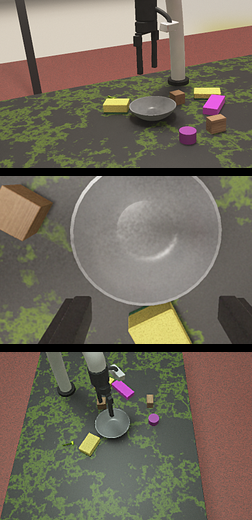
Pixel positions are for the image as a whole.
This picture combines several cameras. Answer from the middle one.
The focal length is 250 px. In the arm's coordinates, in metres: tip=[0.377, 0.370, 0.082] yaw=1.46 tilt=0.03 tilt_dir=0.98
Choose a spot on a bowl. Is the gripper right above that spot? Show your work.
Bowl: at (146, 232)
Spot straight below the gripper: (142, 240)
Gap right in the picture ~ 0.004 m
Gap up in the picture ~ 0.010 m
Picture right, in the arm's axes = (cos(yaw), sin(yaw)) = (cos(1.46), sin(1.46)) = (0.111, 0.994)
Picture up, in the arm's axes = (-sin(yaw), cos(yaw)) = (-0.994, 0.111)
Move = gap right * picture right + gap up * picture up = 0.004 * (0.111, 0.994) + 0.010 * (-0.994, 0.111) = (-0.009, 0.005) m
New position = tip + move = (0.377, 0.370) + (-0.009, 0.005) = (0.368, 0.375) m
Distance to move = sqrt((-0.009)**2 + 0.005**2) = 0.010 m
Lined up (within 0.02 m)? 0.010 < 0.02, so yes
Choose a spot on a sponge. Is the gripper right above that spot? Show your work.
Sponge: at (162, 338)
Spot straight below the gripper: (142, 240)
Gap right in the picture ~ 0.022 m
Gap up in the picture ~ -0.107 m
Picture right, in the arm's axes = (cos(yaw), sin(yaw)) = (cos(1.46), sin(1.46)) = (0.111, 0.994)
Picture up, in the arm's axes = (-sin(yaw), cos(yaw)) = (-0.994, 0.111)
Move = gap right * picture right + gap up * picture up = 0.022 * (0.111, 0.994) + (-0.107) * (-0.994, 0.111) = (0.109, 0.010) m
New position = tip + move = (0.377, 0.370) + (0.109, 0.010) = (0.486, 0.380) m
Distance to move = sqrt(0.109**2 + 0.010**2) = 0.109 m
Lined up (within 0.02 m)? 0.109 >= 0.02, so no
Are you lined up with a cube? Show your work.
Cube: at (18, 211)
Spot straight below the gripper: (142, 240)
Gap right in the picture ~ -0.123 m
Gap up in the picture ~ 0.039 m
Picture right, in the arm's axes = (cos(yaw), sin(yaw)) = (cos(1.46), sin(1.46)) = (0.111, 0.994)
Picture up, in the arm's axes = (-sin(yaw), cos(yaw)) = (-0.994, 0.111)
Move = gap right * picture right + gap up * picture up = -0.123 * (0.111, 0.994) + 0.039 * (-0.994, 0.111) = (-0.052, -0.118) m
New position = tip + move = (0.377, 0.370) + (-0.052, -0.118) = (0.325, 0.252) m
Distance to move = sqrt((-0.052)**2 + (-0.118)**2) = 0.129 m
Lined up (within 0.02 m)? 0.129 >= 0.02, so no
